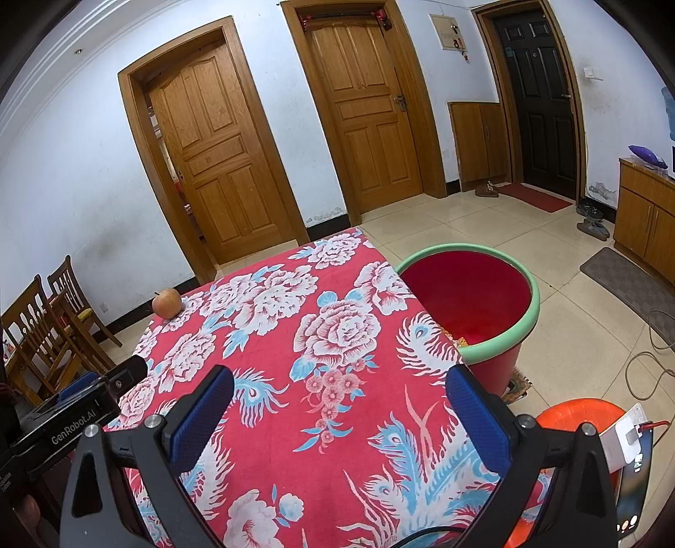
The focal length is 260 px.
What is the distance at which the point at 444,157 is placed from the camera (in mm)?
1970

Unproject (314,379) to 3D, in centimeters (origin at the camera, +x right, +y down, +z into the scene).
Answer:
(-2.6, 9.3, 26.9)

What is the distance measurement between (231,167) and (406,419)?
2151 millimetres

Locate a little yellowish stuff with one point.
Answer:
(458,338)

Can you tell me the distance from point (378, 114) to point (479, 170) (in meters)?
1.118

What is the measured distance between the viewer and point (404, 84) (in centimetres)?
166.9

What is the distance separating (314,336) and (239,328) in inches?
5.45

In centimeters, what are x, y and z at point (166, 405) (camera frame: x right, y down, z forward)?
(-24.1, 15.8, 28.0)

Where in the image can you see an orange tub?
[582, 413]

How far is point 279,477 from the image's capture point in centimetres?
18.1

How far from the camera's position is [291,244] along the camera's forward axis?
2.104m

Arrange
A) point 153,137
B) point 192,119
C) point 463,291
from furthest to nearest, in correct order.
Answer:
point 192,119 → point 153,137 → point 463,291

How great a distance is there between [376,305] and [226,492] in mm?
286

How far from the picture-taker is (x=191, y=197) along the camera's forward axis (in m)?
1.868

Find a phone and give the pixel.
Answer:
(633, 475)

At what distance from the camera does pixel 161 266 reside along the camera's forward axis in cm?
175.6

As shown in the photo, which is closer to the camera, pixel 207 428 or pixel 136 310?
pixel 207 428

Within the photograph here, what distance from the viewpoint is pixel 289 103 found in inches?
57.04

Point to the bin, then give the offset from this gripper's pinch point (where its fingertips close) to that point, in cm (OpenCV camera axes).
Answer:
(469, 296), offset (25.0, -3.0, 32.5)

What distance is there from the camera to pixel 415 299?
1.081 feet

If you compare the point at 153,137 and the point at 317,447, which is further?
the point at 153,137
